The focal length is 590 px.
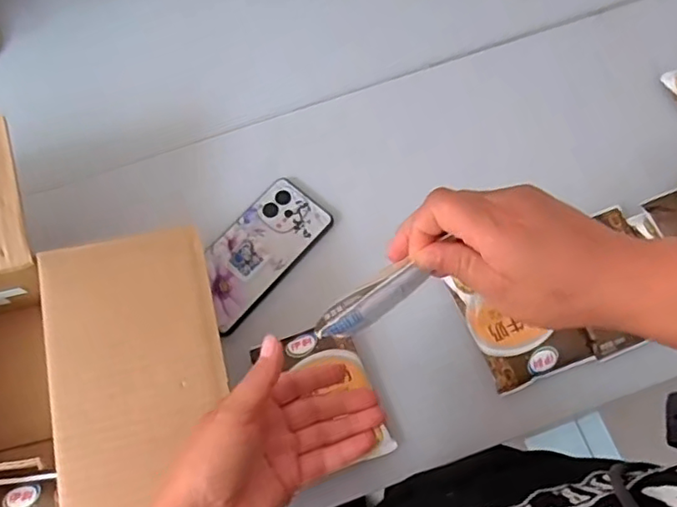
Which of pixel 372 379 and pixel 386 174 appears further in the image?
pixel 386 174

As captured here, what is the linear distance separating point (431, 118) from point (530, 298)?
0.514 meters

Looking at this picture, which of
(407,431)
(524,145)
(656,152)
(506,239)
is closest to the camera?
(506,239)

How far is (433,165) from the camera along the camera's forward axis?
2.614 feet

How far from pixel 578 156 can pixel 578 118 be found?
45 mm

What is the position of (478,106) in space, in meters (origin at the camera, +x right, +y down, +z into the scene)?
(0.183, -0.193, 0.771)

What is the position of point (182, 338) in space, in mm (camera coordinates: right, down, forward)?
(-124, 67, 460)

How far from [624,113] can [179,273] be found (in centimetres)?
53.6

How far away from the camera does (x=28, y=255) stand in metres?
0.474

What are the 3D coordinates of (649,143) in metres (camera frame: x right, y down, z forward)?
(0.351, -0.125, 0.671)

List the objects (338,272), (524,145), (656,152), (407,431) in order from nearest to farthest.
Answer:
1. (407,431)
2. (338,272)
3. (656,152)
4. (524,145)

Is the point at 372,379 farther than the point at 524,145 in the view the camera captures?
No

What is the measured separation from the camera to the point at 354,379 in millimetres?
537

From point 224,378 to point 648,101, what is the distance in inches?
21.85

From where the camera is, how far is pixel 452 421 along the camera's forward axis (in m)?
0.539

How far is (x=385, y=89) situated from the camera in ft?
2.538

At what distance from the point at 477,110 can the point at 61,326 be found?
1.858 ft

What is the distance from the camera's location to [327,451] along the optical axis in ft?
1.242

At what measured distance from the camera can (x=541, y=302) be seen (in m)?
0.308

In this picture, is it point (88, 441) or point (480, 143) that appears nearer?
point (88, 441)

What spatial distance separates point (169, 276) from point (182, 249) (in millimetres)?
25

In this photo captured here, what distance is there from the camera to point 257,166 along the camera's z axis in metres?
0.758

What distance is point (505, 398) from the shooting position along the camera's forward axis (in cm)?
53.8
